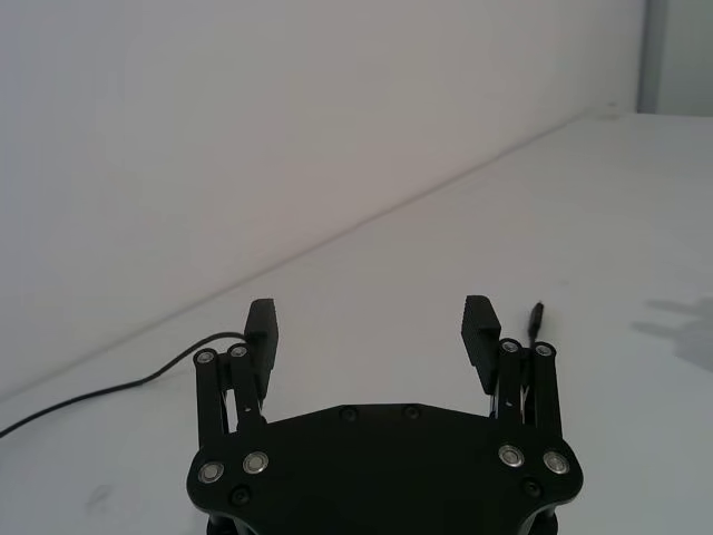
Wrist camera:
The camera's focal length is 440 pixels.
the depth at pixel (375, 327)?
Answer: About 42.8 centimetres
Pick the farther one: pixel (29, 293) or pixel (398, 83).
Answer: Pixel (398, 83)
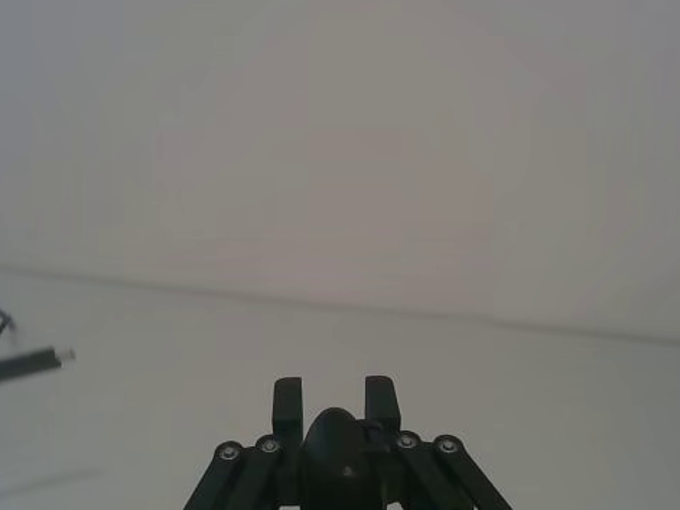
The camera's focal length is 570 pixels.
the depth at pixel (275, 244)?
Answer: About 61.6 centimetres
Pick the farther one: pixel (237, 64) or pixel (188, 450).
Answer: Pixel (237, 64)
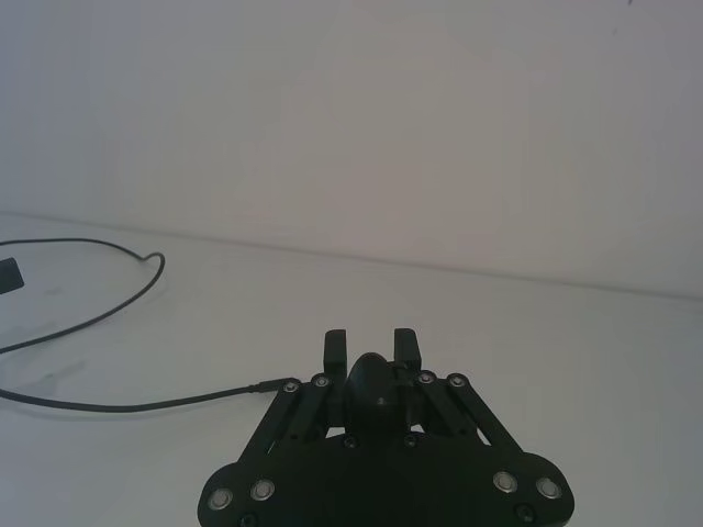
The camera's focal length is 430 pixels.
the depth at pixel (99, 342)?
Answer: About 42.3 centimetres
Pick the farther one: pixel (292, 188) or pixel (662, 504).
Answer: Pixel (292, 188)
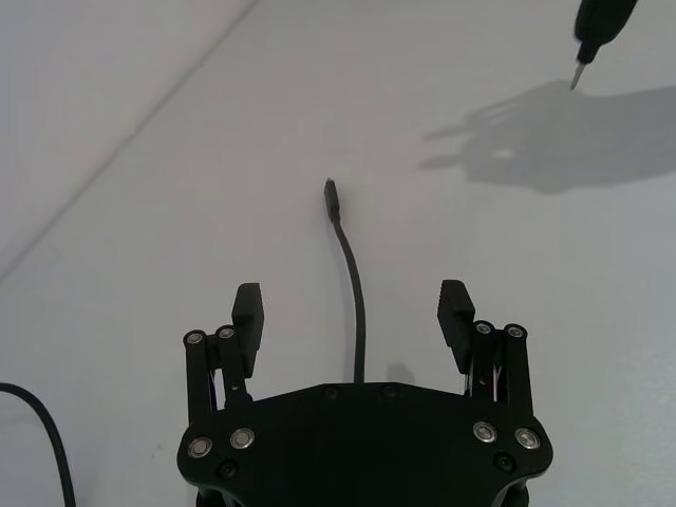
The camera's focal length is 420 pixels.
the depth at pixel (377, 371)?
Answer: About 23.6 centimetres
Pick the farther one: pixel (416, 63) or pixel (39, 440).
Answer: Pixel (416, 63)
